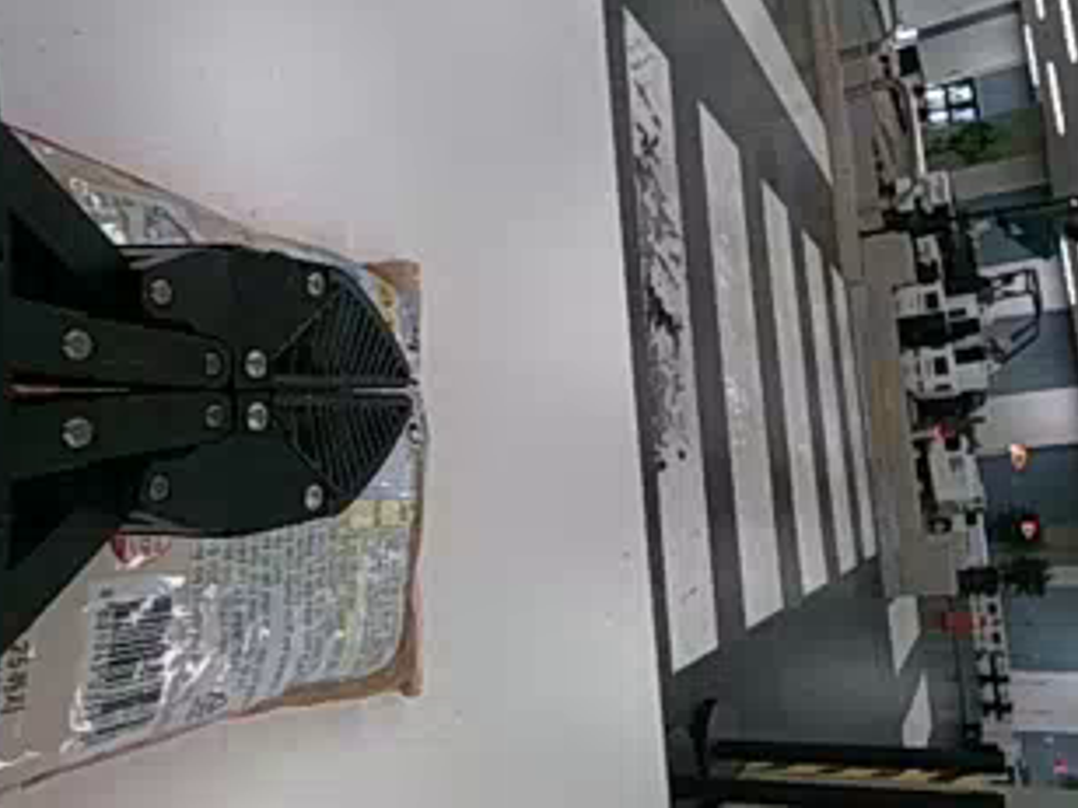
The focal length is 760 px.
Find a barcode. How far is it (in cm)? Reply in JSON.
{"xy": [131, 624], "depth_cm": 17.6}
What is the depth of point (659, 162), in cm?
279.5
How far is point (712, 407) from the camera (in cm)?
295.4
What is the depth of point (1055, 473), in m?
12.899
